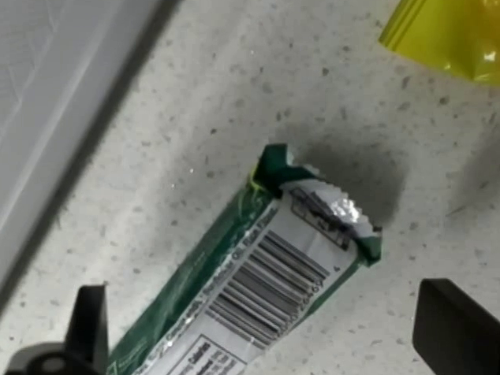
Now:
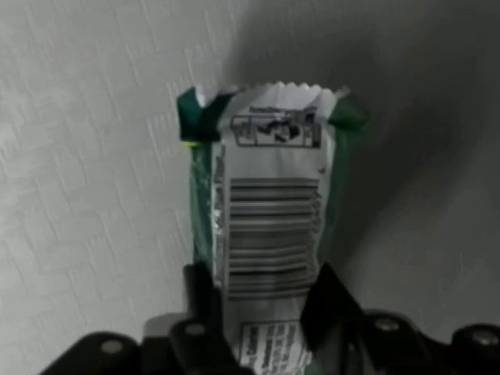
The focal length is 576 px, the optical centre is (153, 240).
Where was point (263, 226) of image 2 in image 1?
moved
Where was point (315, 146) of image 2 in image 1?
moved
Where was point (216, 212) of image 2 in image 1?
moved
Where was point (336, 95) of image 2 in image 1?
moved
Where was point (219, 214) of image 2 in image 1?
moved
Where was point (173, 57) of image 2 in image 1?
out of view
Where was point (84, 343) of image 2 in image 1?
on the gripper
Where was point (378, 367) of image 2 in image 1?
on the gripper
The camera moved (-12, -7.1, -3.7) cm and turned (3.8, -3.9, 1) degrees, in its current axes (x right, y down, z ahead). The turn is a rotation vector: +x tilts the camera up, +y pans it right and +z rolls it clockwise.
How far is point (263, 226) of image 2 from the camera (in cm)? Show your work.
Match in image 1: it moved, so can't triangulate
Depth by eye: about 14.6 cm
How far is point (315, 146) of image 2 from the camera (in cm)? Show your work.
Match in image 1: it moved, so can't triangulate
Depth by eye: about 14.0 cm
